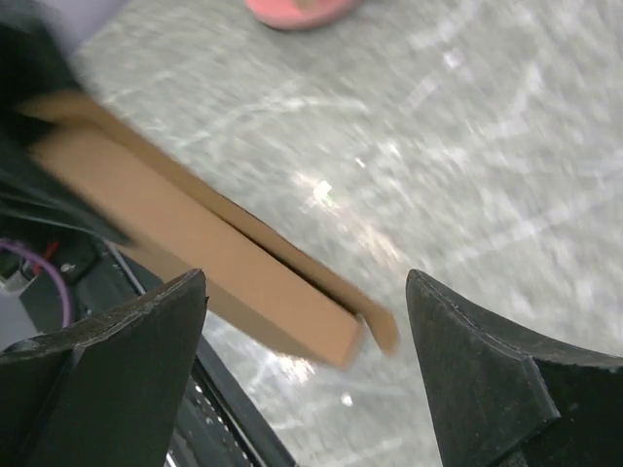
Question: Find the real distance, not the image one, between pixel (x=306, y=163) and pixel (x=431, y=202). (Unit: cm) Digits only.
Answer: 14.8

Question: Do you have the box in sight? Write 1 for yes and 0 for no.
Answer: 1

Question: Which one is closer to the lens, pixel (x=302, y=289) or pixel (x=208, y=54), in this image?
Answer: pixel (x=302, y=289)

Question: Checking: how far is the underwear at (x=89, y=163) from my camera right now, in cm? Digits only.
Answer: No underwear visible

